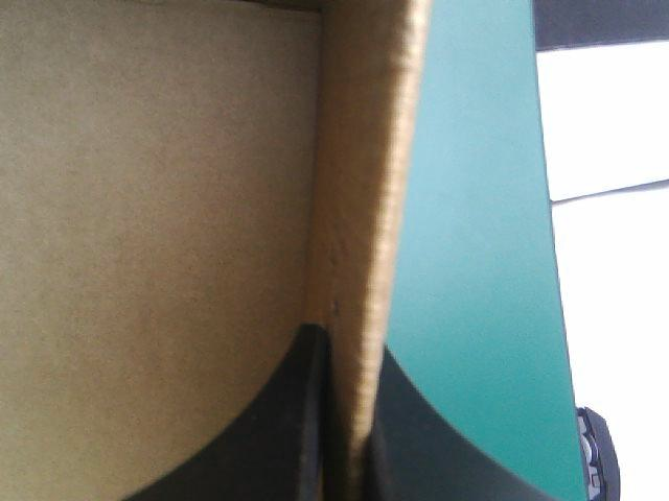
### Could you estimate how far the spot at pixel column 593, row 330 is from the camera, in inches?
That's 12.3 inches.

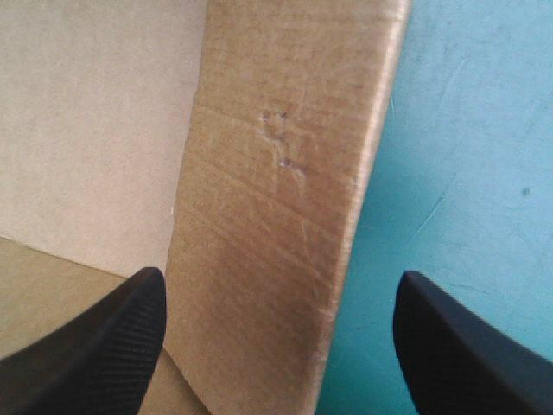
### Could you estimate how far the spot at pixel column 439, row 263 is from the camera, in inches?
That's 8.6 inches.

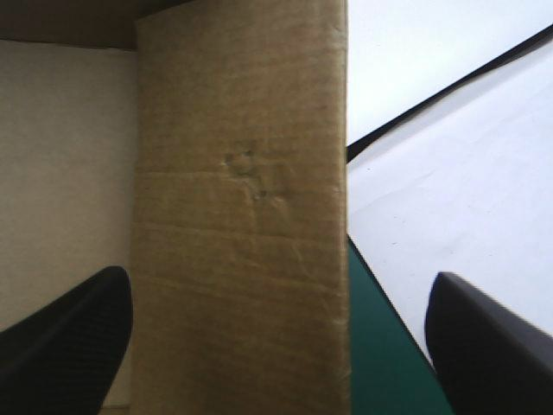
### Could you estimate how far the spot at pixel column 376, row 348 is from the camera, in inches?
That's 9.3 inches.

